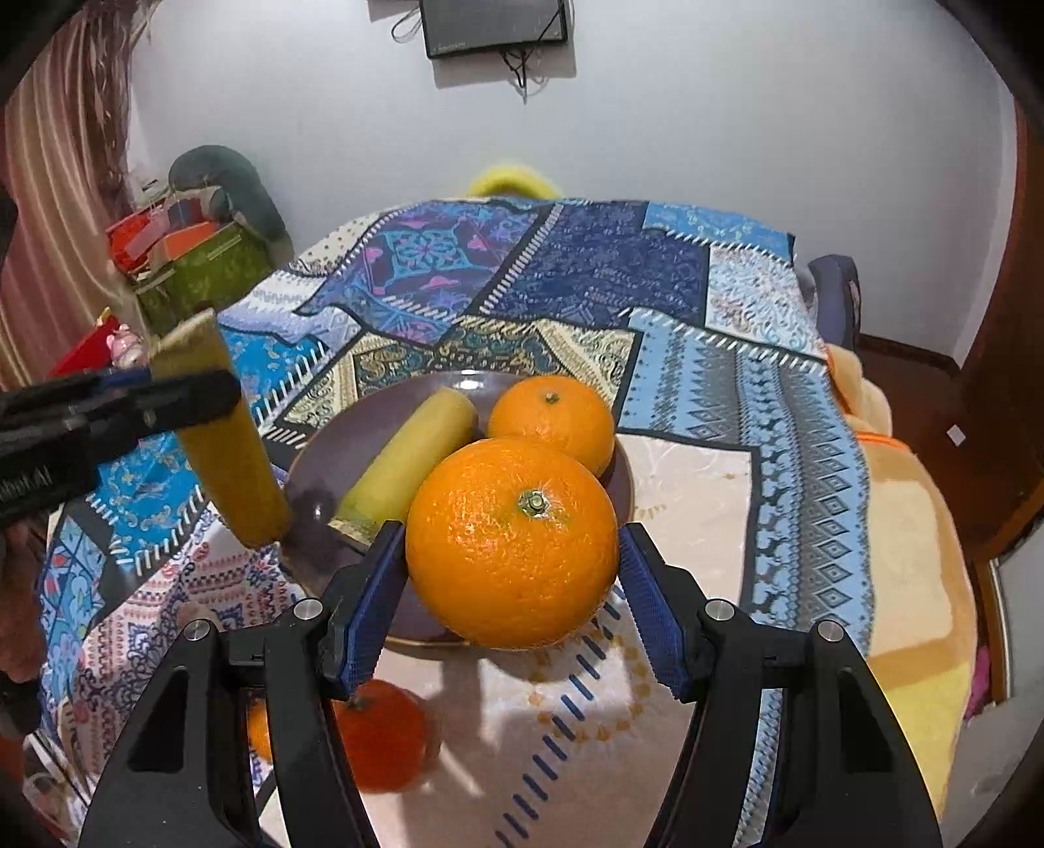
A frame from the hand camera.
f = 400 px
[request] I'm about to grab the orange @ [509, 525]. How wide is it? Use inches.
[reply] ~2.3 inches
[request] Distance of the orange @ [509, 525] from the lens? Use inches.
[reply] ~3.9 inches
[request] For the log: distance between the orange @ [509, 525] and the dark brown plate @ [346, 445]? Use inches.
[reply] ~6.9 inches
